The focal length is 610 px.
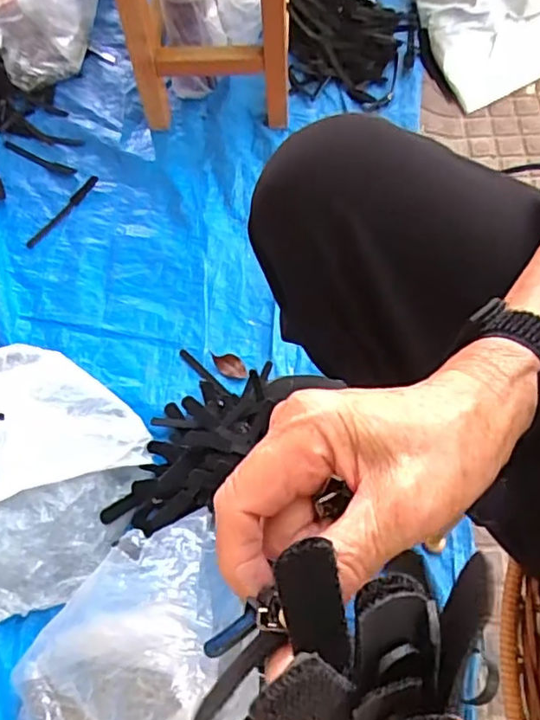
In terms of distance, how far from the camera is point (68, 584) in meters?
0.656

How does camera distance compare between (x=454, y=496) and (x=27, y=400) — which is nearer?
(x=454, y=496)

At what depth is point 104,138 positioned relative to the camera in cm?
92.4

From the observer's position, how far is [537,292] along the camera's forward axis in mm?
283

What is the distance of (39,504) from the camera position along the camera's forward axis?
2.119 feet

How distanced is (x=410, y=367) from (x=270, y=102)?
28.04 inches

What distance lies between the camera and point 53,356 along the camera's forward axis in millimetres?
688

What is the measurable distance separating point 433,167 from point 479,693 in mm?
511

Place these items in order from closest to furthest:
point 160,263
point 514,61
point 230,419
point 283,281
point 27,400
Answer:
point 283,281
point 27,400
point 230,419
point 160,263
point 514,61

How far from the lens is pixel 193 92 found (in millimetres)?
959

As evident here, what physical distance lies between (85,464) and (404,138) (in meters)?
0.490

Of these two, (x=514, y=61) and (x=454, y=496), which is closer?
(x=454, y=496)

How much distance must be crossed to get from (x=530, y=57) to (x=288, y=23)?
14.48 inches

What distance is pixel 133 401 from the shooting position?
0.757 meters

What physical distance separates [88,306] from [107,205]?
0.169m

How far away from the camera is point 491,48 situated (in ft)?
3.011

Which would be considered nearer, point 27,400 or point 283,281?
point 283,281

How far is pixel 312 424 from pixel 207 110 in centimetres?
85.5

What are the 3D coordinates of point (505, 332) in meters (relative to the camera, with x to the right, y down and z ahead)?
(0.100, -0.012, 0.263)

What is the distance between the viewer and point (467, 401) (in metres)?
0.234

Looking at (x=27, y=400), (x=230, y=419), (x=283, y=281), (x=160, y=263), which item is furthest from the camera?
(x=160, y=263)

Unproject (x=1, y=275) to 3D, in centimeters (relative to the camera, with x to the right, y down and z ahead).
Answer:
(-36.7, -11.5, 81.2)

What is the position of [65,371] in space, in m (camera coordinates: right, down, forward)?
(-0.232, 0.013, 0.678)
